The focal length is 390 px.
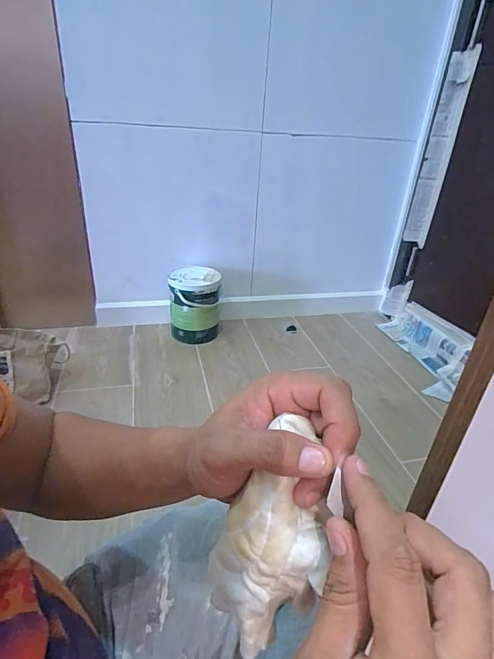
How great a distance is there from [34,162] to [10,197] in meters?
0.201

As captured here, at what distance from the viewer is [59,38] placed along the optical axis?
1148 mm

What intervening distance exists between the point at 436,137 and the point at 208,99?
73.1 centimetres

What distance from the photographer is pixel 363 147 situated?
53.12 inches

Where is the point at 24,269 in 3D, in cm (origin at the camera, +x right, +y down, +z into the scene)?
(-95.1, -25.5, 165.1)

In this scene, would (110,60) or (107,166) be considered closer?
(110,60)

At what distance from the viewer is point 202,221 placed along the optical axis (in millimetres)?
1395

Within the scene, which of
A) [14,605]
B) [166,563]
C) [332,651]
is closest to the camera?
[332,651]

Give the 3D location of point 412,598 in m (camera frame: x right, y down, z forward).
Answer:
(0.063, 0.102, 0.147)

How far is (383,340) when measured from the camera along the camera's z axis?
1.427m

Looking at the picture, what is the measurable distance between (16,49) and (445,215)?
1458 millimetres

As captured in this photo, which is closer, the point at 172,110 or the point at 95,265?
the point at 172,110

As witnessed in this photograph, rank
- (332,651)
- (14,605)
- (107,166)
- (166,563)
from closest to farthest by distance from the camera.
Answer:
1. (332,651)
2. (14,605)
3. (166,563)
4. (107,166)

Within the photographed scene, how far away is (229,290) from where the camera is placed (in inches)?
58.60

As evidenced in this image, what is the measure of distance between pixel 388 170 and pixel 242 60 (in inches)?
27.94

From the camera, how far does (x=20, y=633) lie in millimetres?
258

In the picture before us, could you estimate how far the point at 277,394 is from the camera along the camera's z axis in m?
0.235

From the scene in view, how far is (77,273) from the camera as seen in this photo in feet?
5.491

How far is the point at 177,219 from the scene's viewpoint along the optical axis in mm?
1397

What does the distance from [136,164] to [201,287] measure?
476 mm

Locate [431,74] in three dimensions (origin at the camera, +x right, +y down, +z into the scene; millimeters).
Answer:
(629, -873, 1321)

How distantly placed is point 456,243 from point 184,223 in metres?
0.945

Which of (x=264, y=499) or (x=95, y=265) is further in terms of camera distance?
(x=95, y=265)
